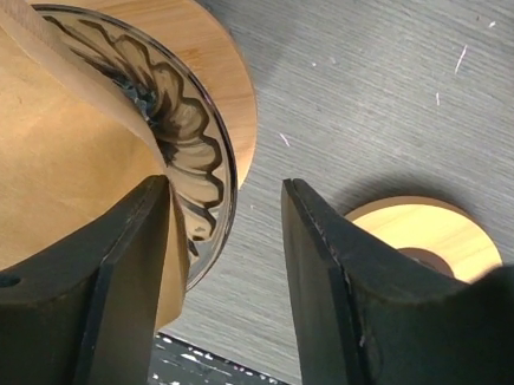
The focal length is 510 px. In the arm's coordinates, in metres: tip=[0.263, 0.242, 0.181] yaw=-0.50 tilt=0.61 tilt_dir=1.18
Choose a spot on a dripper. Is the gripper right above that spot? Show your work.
Dripper: pixel (181, 115)
Spot straight below the gripper: (225, 174)
Gap right in the image ~ -0.013 m
Gap up in the image ~ 0.019 m
Image right, in the arm's axes = (cos(yaw), sin(yaw)) = (cos(-0.50), sin(-0.50)) = (0.878, -0.479)
Image up, in the arm's axes = (-sin(yaw), cos(yaw)) = (0.479, 0.878)
Move = gap right * image right + gap up * image up = -0.013 * (0.878, -0.479) + 0.019 * (0.479, 0.878) = (-0.002, 0.023) m
Goal = tip + move = (0.263, 0.242) + (-0.002, 0.023) = (0.261, 0.265) m
Distance to move = sqrt((-0.002)**2 + 0.023**2) = 0.023 m
Lined up (within 0.02 m)? 0.023 >= 0.02, so no
